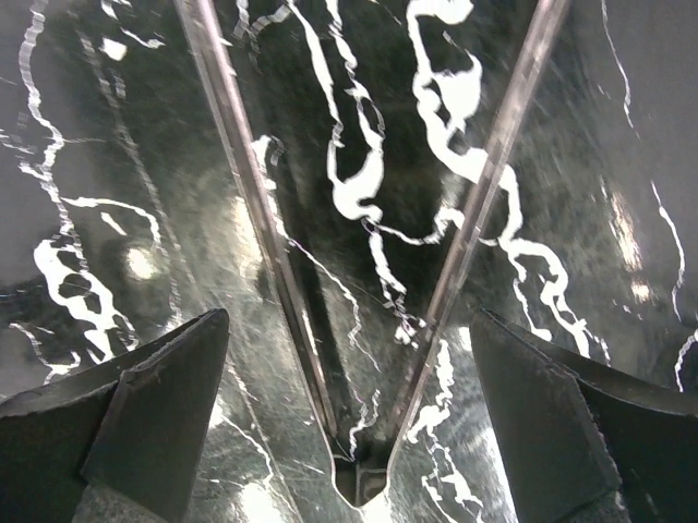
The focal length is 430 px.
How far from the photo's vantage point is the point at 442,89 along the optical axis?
0.15 metres

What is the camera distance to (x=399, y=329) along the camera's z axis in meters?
0.17

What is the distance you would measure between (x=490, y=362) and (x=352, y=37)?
0.12 metres

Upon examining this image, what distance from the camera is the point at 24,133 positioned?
0.539ft

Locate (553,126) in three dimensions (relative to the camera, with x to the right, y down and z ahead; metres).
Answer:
(0.069, -0.048, 0.146)

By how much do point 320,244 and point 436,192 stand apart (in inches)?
1.90

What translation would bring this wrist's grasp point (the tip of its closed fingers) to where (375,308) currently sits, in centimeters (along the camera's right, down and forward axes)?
(1.1, -0.2, 2.2)

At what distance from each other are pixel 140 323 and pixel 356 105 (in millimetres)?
128

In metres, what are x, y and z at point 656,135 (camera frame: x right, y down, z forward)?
(0.103, -0.045, 0.144)

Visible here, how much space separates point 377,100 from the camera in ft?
0.49

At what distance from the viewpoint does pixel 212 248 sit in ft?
0.56

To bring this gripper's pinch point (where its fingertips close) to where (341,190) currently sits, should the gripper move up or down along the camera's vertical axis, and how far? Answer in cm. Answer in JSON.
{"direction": "up", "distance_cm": 4.8}

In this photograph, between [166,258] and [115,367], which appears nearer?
[115,367]

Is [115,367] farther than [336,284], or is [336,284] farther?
[336,284]

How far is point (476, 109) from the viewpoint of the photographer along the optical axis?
5.80 inches

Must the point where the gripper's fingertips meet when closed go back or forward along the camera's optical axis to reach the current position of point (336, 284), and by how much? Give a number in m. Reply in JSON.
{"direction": "forward", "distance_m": 0.021}

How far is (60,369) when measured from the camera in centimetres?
19.4

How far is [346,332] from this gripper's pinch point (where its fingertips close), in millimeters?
28

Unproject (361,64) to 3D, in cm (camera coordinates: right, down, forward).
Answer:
(0.3, -7.0, 14.7)

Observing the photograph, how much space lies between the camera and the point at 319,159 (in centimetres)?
15.7

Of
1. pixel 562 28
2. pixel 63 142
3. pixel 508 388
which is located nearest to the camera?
pixel 508 388

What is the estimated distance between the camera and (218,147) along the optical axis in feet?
0.52

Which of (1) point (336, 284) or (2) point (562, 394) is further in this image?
(1) point (336, 284)

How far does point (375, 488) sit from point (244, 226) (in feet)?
0.43

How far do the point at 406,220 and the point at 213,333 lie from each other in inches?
3.11

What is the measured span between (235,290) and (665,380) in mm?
177

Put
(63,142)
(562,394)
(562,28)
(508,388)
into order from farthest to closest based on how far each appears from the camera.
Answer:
(63,142) > (562,28) > (508,388) > (562,394)
